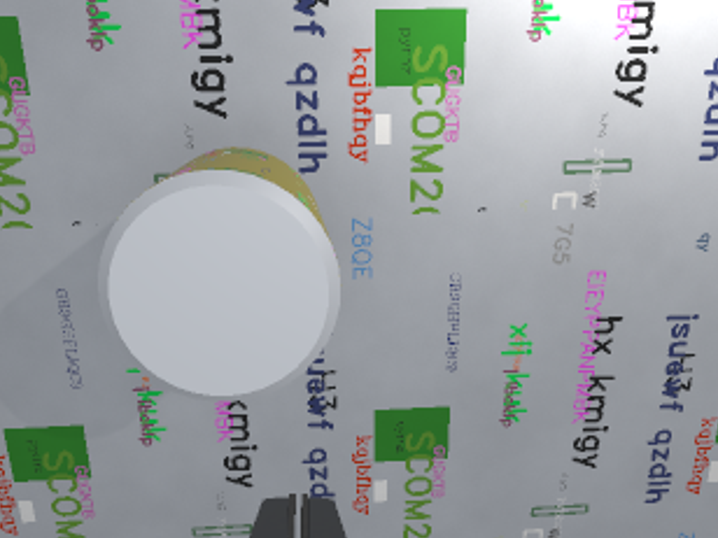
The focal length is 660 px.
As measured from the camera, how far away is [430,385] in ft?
1.091

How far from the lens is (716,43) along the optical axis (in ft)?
1.016

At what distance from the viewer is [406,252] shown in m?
0.315

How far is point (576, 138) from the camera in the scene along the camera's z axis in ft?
1.024

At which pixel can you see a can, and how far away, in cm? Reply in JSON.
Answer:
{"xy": [222, 278], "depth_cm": 19.5}

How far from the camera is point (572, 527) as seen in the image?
36.3 cm

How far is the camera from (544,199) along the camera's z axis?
1.040 ft
